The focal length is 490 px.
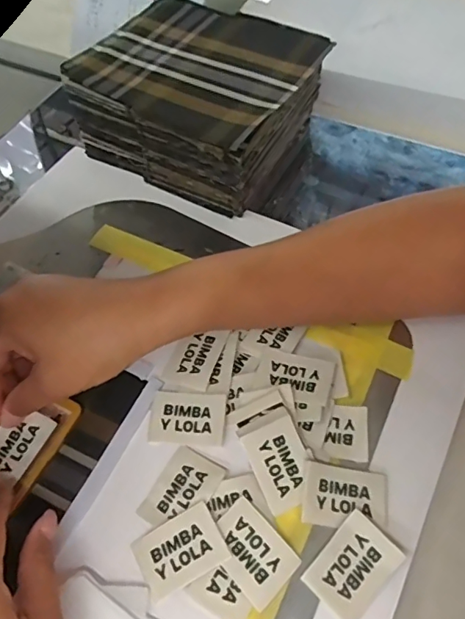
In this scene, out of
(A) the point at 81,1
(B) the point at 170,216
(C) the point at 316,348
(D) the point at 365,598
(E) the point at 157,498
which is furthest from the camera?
(A) the point at 81,1

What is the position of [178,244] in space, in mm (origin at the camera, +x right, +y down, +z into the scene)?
(-45, -53, 404)

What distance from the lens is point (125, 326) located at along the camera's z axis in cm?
27.3

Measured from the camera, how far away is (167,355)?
345mm

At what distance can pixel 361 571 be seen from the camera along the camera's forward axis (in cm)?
26.8

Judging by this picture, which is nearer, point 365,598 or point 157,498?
point 365,598

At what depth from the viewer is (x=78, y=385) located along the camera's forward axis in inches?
10.90

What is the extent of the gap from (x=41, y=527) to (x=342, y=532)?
0.17 metres

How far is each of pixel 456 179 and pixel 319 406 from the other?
26.1cm

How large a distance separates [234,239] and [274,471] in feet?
0.63

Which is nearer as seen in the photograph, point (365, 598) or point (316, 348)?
point (365, 598)

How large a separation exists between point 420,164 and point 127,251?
27.2 centimetres

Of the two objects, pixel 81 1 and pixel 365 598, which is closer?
pixel 365 598

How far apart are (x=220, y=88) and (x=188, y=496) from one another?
0.968ft

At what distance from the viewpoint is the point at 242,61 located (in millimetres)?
394

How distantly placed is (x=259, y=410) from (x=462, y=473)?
0.14m

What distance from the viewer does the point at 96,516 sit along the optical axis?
290 mm

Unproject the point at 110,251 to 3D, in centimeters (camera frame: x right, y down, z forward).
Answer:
(-10.0, -4.8, 40.2)

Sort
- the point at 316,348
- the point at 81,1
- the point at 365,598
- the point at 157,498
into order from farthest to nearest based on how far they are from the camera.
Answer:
1. the point at 81,1
2. the point at 316,348
3. the point at 157,498
4. the point at 365,598

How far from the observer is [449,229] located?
290 millimetres

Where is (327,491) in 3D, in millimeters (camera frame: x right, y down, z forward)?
(56, 107, 288)

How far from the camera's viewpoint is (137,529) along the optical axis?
0.28 metres

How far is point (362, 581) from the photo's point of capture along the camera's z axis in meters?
0.27
